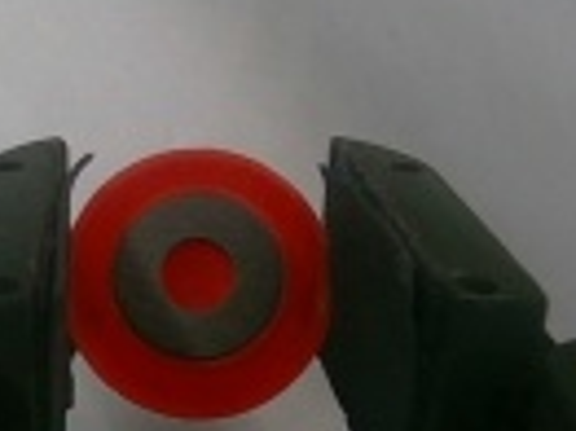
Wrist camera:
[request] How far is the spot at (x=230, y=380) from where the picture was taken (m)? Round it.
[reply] about 0.09 metres
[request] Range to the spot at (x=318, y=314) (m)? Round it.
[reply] about 0.10 metres
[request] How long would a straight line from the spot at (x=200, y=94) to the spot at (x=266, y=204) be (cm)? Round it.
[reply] about 6 centimetres
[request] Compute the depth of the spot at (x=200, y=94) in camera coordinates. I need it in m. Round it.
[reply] about 0.15 metres
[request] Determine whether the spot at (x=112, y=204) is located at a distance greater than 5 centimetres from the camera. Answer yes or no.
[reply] yes
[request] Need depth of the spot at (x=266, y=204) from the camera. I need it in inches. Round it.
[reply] about 4 inches
